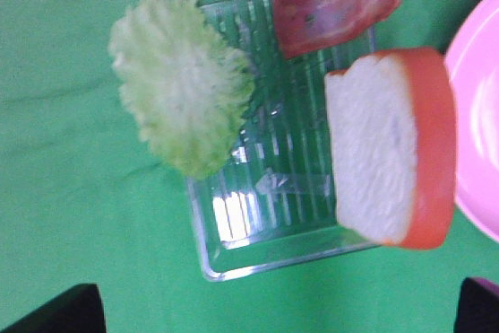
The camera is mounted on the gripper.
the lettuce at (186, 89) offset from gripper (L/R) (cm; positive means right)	-5.8
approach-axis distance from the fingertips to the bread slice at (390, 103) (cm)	10.5
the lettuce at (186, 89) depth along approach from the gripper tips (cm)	19.5
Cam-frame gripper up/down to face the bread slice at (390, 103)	up
